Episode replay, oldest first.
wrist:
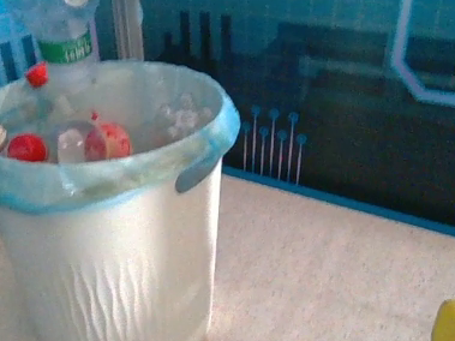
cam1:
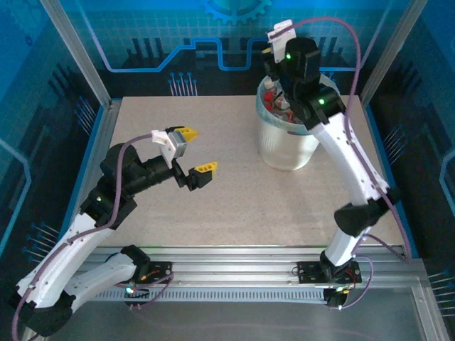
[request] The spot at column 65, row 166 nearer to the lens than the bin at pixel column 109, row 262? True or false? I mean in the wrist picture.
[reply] true
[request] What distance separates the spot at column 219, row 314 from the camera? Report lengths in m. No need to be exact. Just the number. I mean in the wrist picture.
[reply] 0.62
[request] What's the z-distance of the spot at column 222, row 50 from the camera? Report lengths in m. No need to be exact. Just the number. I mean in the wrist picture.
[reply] 0.85
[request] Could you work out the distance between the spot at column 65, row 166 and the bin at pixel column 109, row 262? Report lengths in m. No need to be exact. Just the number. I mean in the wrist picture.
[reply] 0.10
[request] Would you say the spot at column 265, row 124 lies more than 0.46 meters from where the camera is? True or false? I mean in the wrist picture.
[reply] true
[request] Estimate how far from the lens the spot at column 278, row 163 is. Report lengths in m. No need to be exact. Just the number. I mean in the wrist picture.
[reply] 0.90
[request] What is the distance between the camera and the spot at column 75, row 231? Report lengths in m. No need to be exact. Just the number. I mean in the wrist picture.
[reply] 0.37
